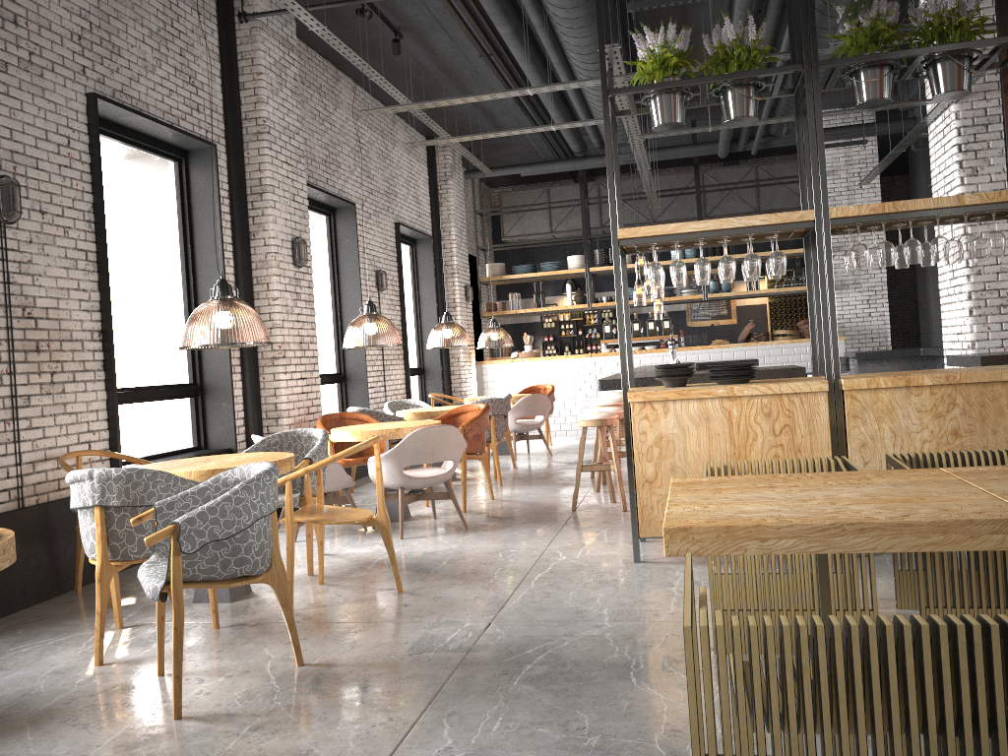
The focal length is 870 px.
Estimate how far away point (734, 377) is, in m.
5.402
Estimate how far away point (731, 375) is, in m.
5.402
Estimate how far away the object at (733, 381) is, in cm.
542.4
